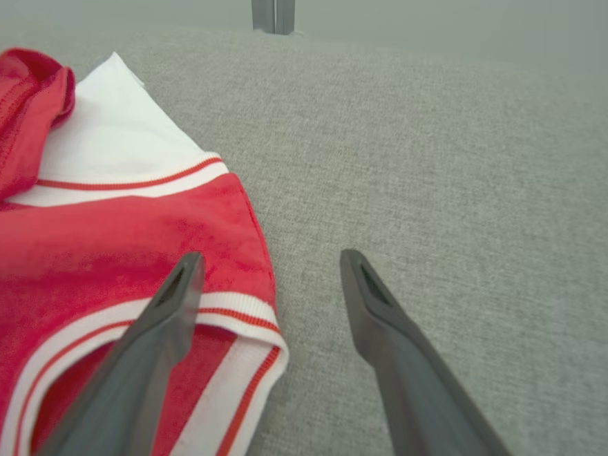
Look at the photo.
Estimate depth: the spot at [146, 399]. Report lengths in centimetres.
6.2cm.
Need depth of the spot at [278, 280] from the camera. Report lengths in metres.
0.128m.
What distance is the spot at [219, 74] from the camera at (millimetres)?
222mm.
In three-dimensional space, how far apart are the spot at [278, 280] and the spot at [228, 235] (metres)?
0.026m.
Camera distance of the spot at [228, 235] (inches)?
4.7in.
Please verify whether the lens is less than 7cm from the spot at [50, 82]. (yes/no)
No.
